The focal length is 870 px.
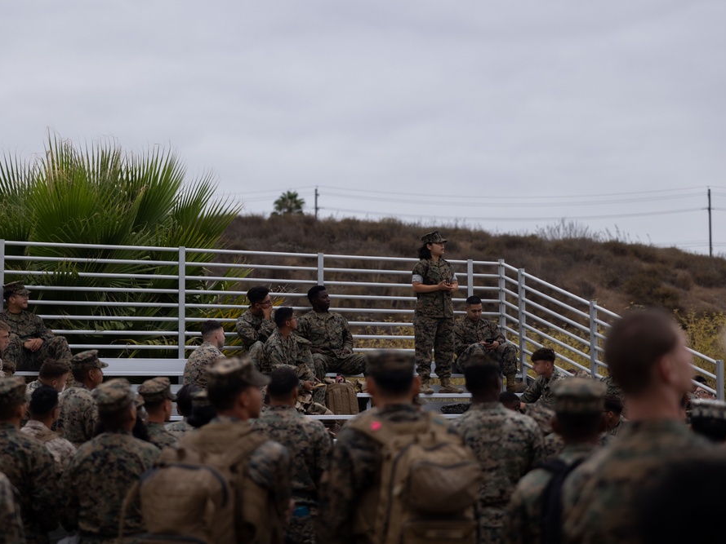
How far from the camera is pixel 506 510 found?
4.82 m

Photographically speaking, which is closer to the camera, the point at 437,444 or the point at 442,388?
the point at 437,444

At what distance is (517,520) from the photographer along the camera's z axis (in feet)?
11.7

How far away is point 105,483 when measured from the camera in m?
4.79

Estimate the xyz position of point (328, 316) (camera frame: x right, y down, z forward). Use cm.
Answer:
(-45, 60, 1154)

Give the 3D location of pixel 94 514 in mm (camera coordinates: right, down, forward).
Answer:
(-1481, 1337, 4824)

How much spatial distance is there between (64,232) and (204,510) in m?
8.94

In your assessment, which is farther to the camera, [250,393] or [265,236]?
[265,236]

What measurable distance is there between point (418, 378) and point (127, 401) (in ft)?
5.31

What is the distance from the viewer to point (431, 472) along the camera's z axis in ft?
12.6

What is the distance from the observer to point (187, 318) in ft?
38.6

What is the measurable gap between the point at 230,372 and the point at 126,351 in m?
8.00

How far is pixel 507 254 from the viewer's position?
1393 inches

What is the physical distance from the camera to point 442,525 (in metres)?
3.90

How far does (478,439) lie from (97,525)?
2153 mm

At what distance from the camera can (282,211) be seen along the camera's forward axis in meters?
43.3

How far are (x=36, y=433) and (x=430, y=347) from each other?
22.1 feet

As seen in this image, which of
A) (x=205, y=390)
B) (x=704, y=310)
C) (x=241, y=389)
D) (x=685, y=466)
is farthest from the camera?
(x=704, y=310)

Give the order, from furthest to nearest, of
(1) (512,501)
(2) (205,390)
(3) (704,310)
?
(3) (704,310), (2) (205,390), (1) (512,501)

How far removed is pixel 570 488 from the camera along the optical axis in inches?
113

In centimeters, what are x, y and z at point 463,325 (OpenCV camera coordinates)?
(144, 77, 1245)

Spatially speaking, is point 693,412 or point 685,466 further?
point 693,412

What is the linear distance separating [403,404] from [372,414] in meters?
0.16
